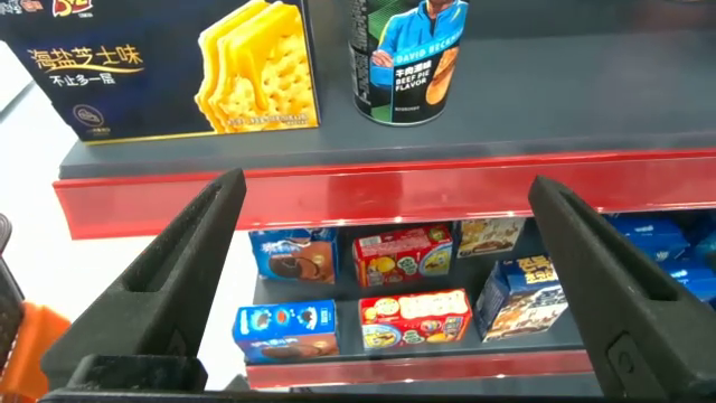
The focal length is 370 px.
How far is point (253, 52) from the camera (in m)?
0.229
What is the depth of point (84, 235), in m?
0.269
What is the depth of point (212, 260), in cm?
10.1
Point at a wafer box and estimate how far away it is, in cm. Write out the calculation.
Location: (158, 68)
Endpoints: (28, 71), (312, 71)
Size in pixels = 312 - 28 = 284 px
Actual size ≈ 17.6 cm
Distance = focal length · actual size / size in pixels = 370 · 17.6 / 284 = 22.9 cm
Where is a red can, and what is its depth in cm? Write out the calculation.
Location: (411, 319)
Endpoints: (361, 324), (471, 313)
Size in pixels = √((471 - 361)² + (324 - 313)²) = 111 px
Actual size ≈ 16.0 cm
Distance = focal length · actual size / size in pixels = 370 · 16.0 / 111 = 53.3 cm
